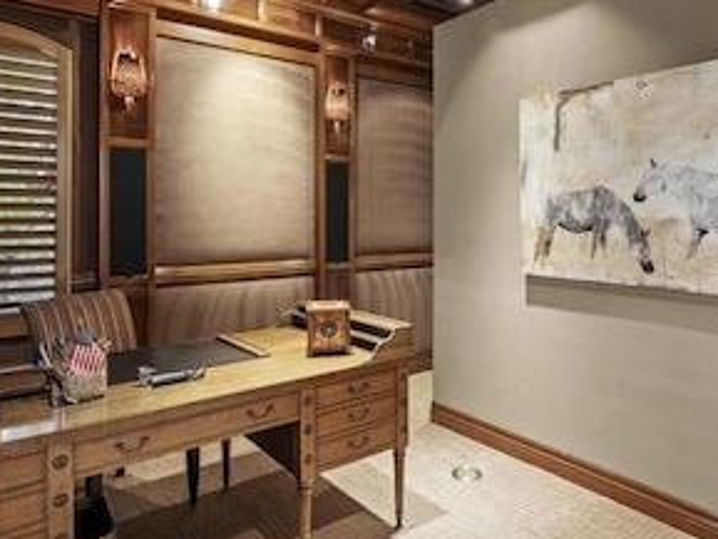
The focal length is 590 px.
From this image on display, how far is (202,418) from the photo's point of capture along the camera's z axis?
228 centimetres

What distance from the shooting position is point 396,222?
18.2 feet

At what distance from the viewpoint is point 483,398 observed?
3.95 meters

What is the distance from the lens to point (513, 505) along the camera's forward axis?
10.3 ft

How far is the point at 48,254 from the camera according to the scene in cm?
384

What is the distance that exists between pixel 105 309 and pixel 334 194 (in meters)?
2.31

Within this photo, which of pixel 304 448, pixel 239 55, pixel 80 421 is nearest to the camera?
pixel 80 421

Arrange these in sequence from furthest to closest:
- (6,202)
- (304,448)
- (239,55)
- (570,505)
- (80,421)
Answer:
(239,55)
(6,202)
(570,505)
(304,448)
(80,421)

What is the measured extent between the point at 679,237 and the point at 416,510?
1894mm

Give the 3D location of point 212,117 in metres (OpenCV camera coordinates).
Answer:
(-1.05, -1.14, 4.37)

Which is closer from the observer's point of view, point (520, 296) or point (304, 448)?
point (304, 448)

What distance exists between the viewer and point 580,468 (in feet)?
10.8

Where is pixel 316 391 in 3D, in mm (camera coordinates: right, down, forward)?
(-154, 491, 2539)

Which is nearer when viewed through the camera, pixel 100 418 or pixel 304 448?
pixel 100 418

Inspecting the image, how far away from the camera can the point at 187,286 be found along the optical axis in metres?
4.38

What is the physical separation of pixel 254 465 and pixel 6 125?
8.21ft

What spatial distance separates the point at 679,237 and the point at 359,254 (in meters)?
3.04

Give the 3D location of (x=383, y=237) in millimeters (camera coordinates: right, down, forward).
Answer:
(271, -328, 5477)

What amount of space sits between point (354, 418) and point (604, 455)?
1.49 meters

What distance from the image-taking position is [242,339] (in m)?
3.06

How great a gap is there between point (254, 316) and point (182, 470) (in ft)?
4.27

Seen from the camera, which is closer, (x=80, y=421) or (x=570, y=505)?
(x=80, y=421)

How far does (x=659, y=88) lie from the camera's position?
2.69m
